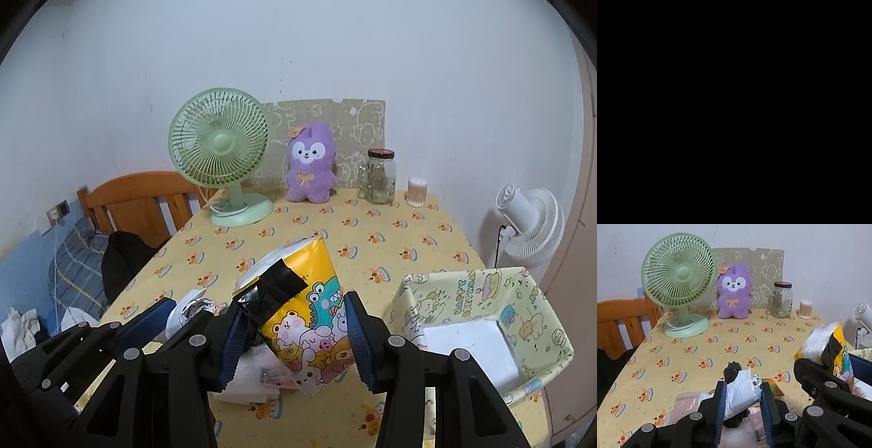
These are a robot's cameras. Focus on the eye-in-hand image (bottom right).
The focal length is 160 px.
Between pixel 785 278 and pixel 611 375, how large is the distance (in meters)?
0.979

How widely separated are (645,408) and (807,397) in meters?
0.327

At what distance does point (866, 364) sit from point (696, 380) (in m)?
0.314

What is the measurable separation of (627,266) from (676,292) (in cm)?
45.6

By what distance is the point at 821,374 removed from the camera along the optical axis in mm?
90

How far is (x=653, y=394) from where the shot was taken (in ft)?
0.974

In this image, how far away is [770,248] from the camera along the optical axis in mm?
613

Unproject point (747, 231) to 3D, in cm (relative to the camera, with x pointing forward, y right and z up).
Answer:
(57.5, 4.9, 44.1)

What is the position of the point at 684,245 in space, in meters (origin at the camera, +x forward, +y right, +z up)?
(0.367, -0.135, 0.241)

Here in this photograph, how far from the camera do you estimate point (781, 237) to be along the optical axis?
588 millimetres

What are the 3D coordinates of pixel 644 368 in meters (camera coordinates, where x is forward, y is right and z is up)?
(0.370, -0.237, -0.082)

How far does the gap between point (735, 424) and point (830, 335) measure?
0.177 meters

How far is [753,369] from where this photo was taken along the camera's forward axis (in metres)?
0.364

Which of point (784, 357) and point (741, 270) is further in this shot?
point (741, 270)

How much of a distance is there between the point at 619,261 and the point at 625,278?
10.1cm

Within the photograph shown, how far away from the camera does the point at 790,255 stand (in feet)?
2.055

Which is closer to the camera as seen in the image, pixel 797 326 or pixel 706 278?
pixel 706 278

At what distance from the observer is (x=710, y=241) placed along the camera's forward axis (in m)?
0.587

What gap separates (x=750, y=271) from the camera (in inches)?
25.96

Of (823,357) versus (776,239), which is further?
(776,239)

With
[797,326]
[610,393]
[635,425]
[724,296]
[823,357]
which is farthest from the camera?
[724,296]

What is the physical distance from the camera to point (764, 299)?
721 millimetres

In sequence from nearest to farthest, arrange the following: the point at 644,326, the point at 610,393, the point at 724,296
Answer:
the point at 610,393 < the point at 724,296 < the point at 644,326
